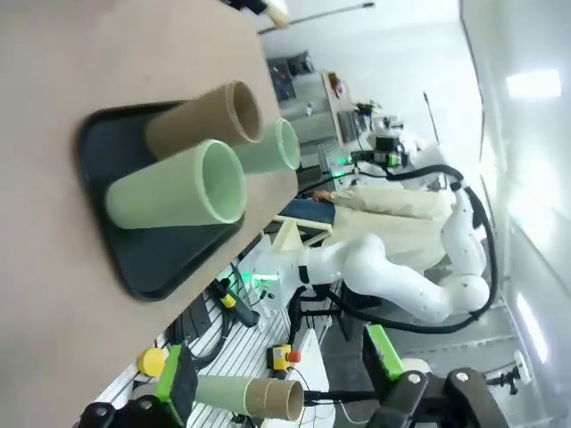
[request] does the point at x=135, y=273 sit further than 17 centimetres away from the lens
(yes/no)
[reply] Yes
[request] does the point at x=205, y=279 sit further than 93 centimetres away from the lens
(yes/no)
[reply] No
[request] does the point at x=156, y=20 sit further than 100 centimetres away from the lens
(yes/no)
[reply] No
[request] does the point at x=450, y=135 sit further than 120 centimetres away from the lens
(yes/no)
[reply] Yes
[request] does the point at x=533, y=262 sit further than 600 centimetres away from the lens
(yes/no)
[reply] No
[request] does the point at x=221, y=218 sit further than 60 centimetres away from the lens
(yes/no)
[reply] No
